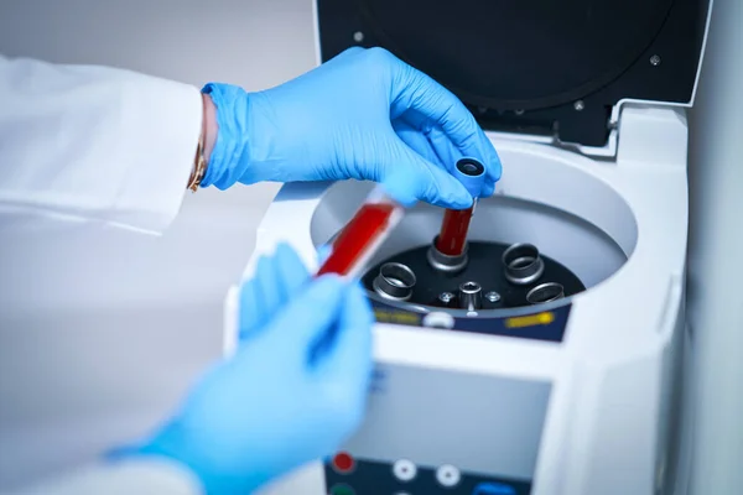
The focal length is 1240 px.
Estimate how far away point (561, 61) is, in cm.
70.8
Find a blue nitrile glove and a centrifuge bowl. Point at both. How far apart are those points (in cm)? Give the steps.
Blue nitrile glove: pixel (351, 131), depth ~ 69.9 cm
Centrifuge bowl: pixel (517, 213), depth ~ 76.7 cm
Difference across the image ~ 11.1 cm
Depth difference = 76.7 - 69.9 = 6.8 cm
Total distance = sqrt(difference across the image**2 + depth difference**2) = sqrt(11.1**2 + 6.8**2) = 13.0 cm
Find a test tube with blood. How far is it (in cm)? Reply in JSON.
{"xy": [457, 220], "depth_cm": 72.9}
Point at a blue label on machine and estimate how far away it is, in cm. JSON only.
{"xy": [486, 323], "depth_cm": 60.3}
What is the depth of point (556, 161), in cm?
72.0
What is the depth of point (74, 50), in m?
0.866
